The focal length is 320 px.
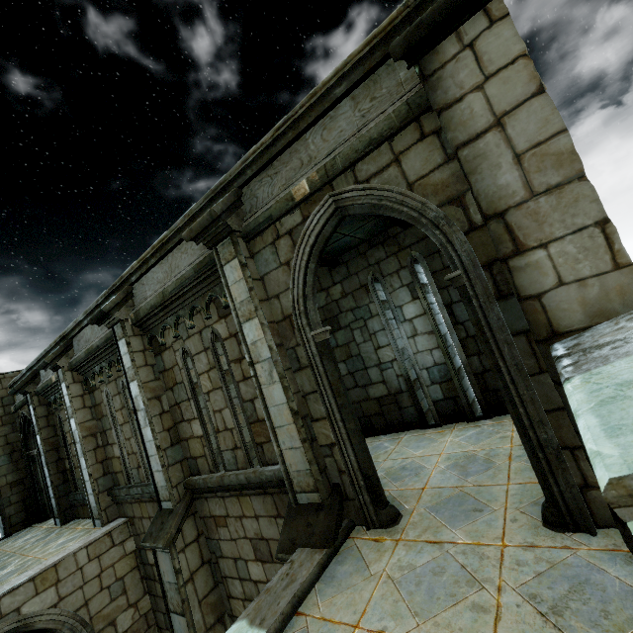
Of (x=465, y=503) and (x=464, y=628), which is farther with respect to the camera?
(x=465, y=503)

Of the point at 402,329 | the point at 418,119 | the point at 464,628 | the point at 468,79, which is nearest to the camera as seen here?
the point at 464,628

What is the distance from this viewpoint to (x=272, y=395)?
14.6ft

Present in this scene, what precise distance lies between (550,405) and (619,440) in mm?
2317

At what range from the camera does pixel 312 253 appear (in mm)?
4152

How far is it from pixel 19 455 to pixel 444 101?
55.3 ft

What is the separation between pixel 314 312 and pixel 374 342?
3380 millimetres

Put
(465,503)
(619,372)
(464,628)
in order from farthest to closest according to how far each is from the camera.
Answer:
(465,503) → (464,628) → (619,372)

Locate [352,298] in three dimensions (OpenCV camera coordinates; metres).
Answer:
(0.85, -0.43, 7.46)

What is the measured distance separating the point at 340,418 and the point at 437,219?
2589 mm

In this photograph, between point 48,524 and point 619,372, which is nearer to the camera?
point 619,372

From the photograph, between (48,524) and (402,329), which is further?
(48,524)

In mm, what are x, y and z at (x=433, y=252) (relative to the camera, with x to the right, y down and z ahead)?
(2364, -1287, 6383)

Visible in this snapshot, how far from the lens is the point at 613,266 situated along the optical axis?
2266 mm

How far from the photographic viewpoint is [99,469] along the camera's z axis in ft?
27.4

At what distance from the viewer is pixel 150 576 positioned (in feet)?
25.1

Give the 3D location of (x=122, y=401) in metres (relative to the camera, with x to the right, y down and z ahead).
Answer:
(-4.76, 2.07, 7.75)

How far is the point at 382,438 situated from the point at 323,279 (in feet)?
13.0

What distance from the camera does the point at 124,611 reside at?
7367 mm

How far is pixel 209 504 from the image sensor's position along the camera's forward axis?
6086 mm

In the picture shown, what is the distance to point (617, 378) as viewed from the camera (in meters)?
1.31

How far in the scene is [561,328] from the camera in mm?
2449

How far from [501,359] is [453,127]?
6.98ft
